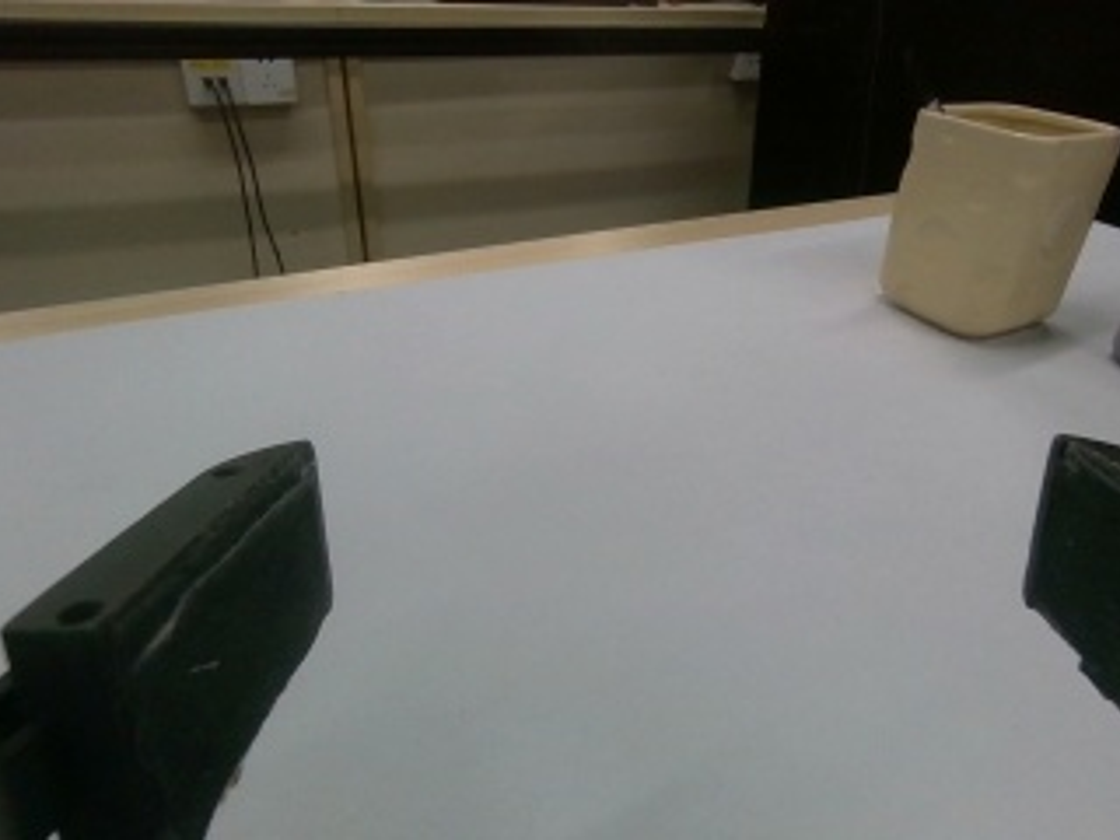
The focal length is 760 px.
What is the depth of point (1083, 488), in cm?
8.6
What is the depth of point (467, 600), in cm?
23.4
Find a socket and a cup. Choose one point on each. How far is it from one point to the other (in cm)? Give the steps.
Socket: pixel (260, 78), depth ≈ 126.0 cm
Cup: pixel (1013, 166), depth ≈ 36.2 cm
Difference across the image ≈ 88.8 cm
Depth difference = 126.0 - 36.2 = 89.8 cm
Total distance = √(difference across the image² + depth difference²) = √(88.8² + 89.8²) = 126.3 cm
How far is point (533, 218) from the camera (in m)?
1.675
